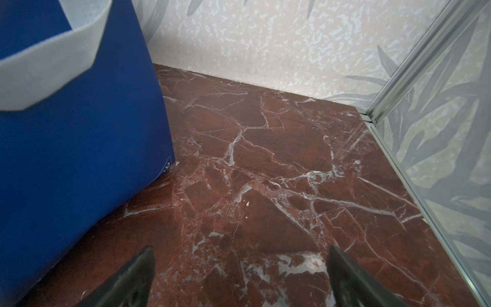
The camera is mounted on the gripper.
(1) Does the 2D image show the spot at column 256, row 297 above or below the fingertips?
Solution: The spot at column 256, row 297 appears below the fingertips in the 2D image.
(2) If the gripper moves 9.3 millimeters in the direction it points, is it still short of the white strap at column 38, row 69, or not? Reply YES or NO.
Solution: YES
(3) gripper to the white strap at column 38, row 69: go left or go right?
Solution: Left, no doubt.
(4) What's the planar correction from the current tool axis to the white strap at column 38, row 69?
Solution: You'd move 92 millimeters to the left and 85 millimeters up.
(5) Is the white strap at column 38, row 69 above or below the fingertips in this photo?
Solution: The white strap at column 38, row 69 appears above the fingertips in the photo.
